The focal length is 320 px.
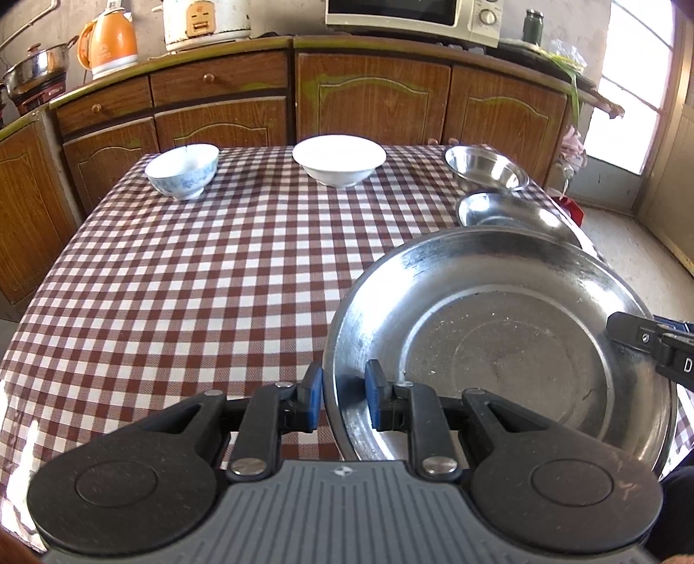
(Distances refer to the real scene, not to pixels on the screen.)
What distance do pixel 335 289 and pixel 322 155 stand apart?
0.995 feet

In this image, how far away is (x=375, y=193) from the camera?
50.4 centimetres

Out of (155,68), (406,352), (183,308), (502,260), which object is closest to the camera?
(406,352)

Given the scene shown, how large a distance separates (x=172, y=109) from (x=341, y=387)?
2.831 feet

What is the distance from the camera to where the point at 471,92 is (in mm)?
657

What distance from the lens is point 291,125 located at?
733mm

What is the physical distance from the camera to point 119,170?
0.74 m

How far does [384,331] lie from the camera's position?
0.607 feet

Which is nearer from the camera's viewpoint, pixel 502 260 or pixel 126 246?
pixel 502 260

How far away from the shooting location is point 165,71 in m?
0.57

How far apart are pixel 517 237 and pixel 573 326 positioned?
7.4cm

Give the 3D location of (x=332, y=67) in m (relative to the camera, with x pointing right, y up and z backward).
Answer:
(-0.030, 0.535, -0.622)

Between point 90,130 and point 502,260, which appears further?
point 90,130

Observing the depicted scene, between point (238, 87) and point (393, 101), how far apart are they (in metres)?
0.38

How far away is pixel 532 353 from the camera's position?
0.17m

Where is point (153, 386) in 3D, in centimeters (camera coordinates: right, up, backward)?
(-18.0, -8.5, -25.6)

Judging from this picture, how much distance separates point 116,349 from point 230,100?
67.3 cm

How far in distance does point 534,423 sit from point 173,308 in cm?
35.0

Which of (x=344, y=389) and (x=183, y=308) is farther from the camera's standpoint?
(x=183, y=308)

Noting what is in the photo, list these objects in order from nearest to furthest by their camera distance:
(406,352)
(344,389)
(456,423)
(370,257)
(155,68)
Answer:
(456,423) → (344,389) → (406,352) → (370,257) → (155,68)

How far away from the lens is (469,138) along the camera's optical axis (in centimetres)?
74.8

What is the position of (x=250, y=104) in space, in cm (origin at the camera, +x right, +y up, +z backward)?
(-23.6, 47.7, -68.2)

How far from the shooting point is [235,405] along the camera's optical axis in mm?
91
